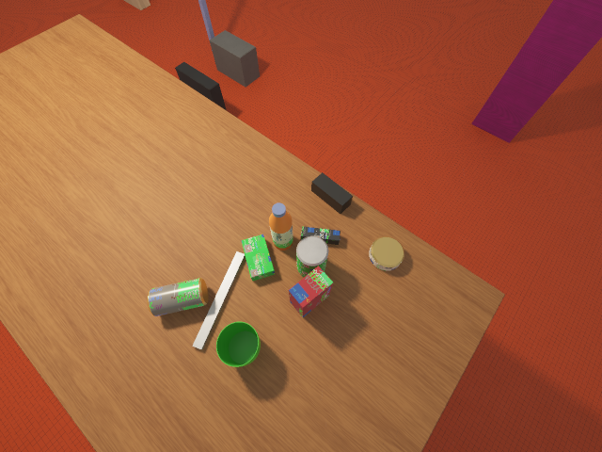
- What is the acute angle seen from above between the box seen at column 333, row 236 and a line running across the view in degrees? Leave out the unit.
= 7
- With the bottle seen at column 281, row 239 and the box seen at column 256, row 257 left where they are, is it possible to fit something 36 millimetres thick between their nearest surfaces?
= No.
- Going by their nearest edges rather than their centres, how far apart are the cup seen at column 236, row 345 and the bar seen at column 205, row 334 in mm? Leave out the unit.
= 50
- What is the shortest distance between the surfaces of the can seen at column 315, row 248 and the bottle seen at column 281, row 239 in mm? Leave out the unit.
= 39
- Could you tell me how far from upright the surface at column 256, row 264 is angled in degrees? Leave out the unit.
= 90
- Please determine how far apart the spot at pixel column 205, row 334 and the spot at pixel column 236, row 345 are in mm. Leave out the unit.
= 77
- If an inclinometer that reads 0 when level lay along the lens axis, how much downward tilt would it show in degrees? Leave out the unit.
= 63
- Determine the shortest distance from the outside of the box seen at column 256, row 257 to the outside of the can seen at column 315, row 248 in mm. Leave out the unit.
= 59
